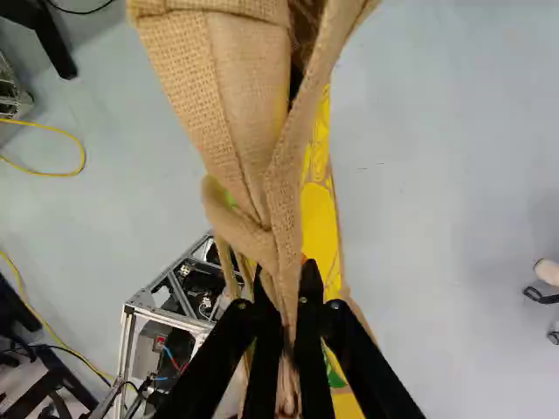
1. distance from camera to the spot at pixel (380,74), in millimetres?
815 mm.
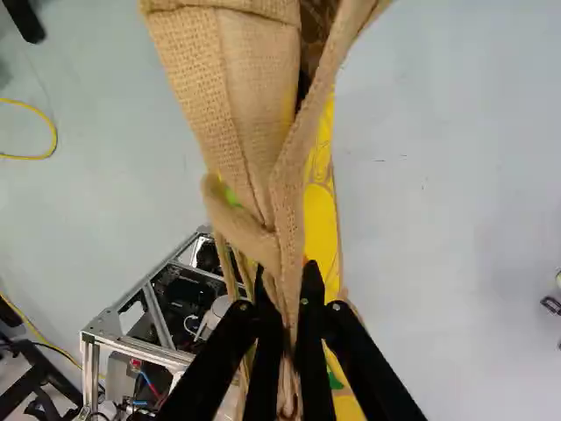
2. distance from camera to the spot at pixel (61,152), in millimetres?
805 mm.
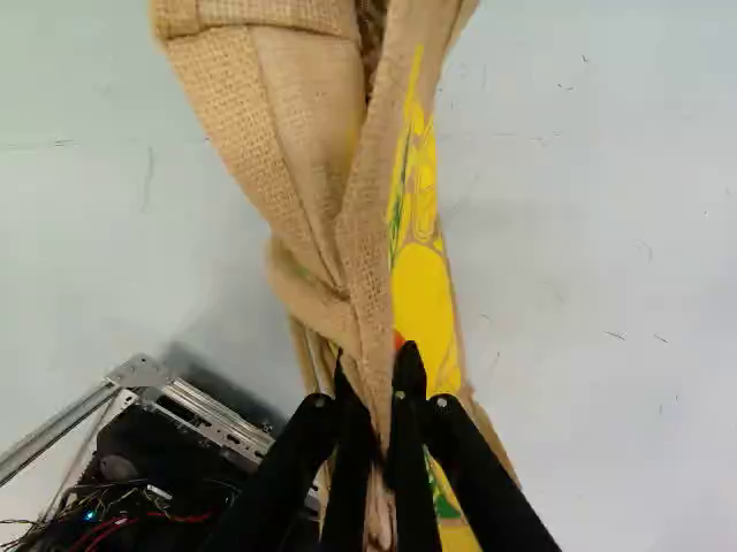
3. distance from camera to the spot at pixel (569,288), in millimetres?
422 mm.
